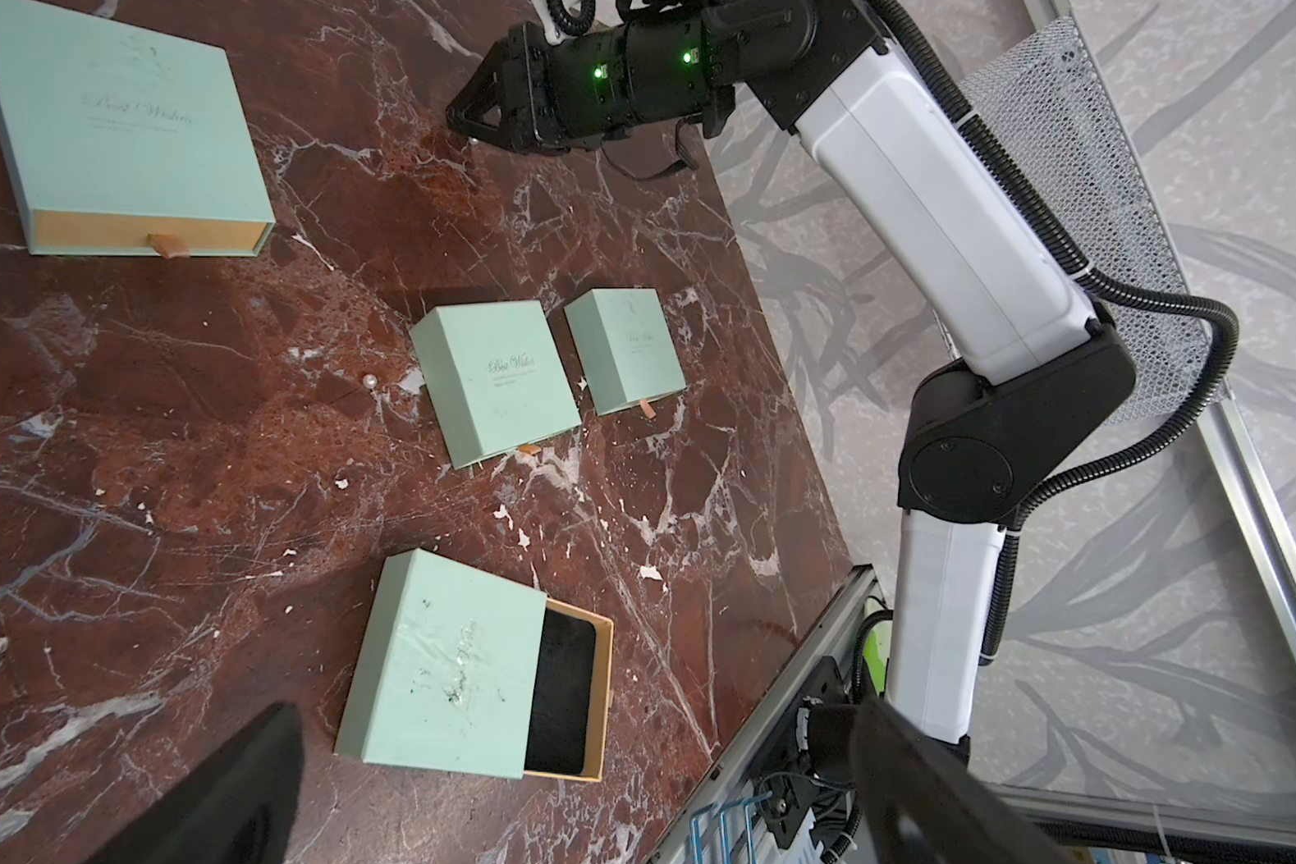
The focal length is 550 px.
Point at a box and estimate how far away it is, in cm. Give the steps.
Pixel: (500, 394)
Opposite edges: (469, 304), (518, 446)
Apparent span = sqrt((518 - 469)^2 + (446 - 304)^2) = 150 px
Physical span ≈ 9.1 cm
Distance = focal length * physical span / apparent span = 550 * 9.1 / 150 = 33.4 cm
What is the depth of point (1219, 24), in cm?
50.4
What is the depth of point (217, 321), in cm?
28.3
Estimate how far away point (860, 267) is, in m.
0.73
